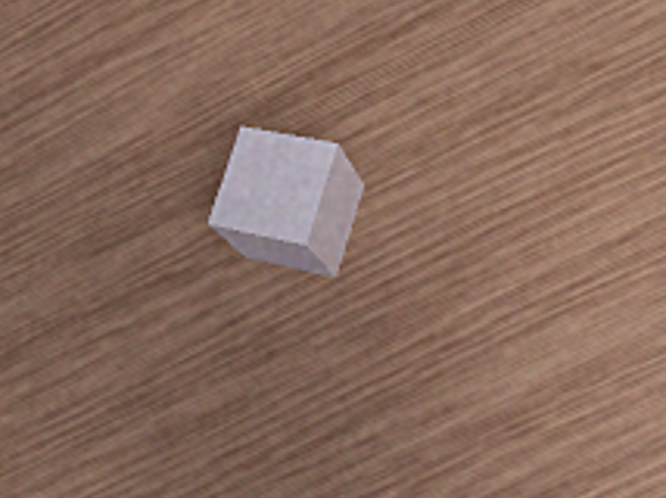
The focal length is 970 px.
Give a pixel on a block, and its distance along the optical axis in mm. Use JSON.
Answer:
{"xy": [287, 200], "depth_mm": 283}

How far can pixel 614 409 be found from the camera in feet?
0.885

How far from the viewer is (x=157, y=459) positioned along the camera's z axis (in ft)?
0.994

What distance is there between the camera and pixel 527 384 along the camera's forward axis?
0.279 meters

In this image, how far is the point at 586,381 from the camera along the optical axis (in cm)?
27.4

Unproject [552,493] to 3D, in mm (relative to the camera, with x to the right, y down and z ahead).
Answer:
(62, 69, 267)

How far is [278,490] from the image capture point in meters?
0.289

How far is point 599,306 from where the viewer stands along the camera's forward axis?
0.280 meters

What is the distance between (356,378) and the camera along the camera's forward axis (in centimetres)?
29.3

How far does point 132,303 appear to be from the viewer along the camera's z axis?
0.323 meters
